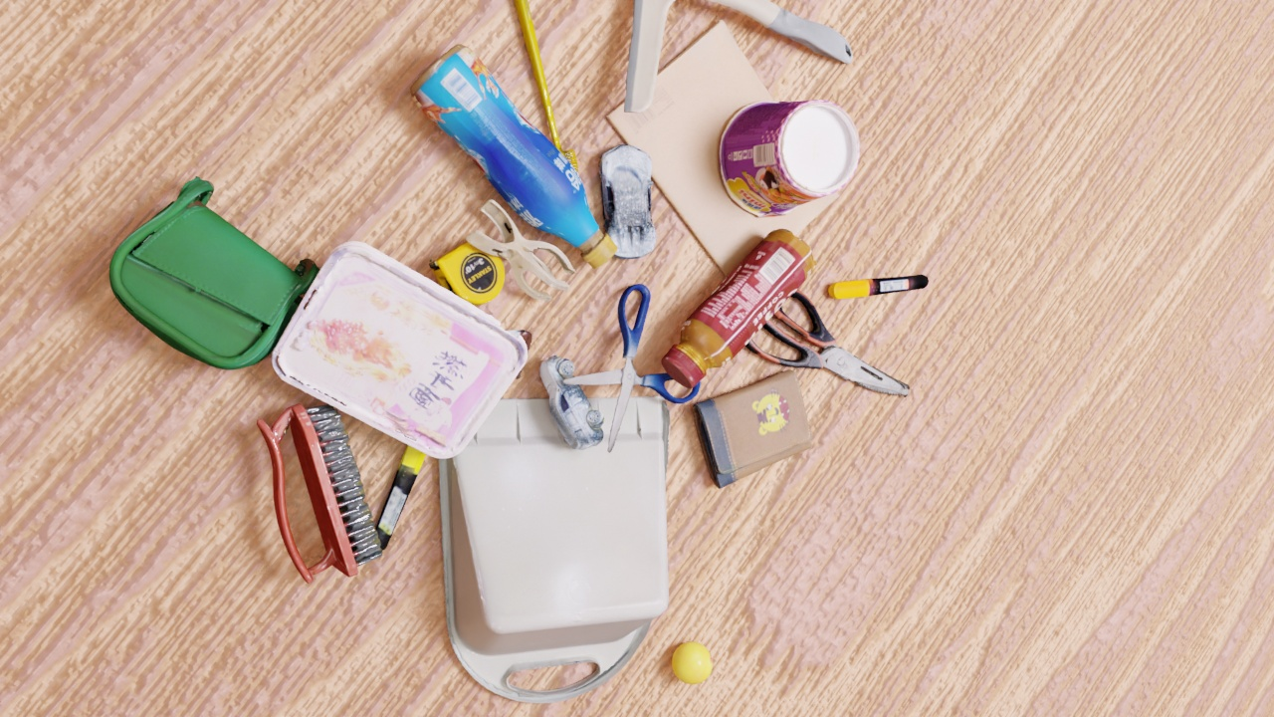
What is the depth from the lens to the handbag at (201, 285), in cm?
71.8
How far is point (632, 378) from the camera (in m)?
0.83
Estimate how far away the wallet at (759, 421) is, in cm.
91.0
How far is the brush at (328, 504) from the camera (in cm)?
75.4
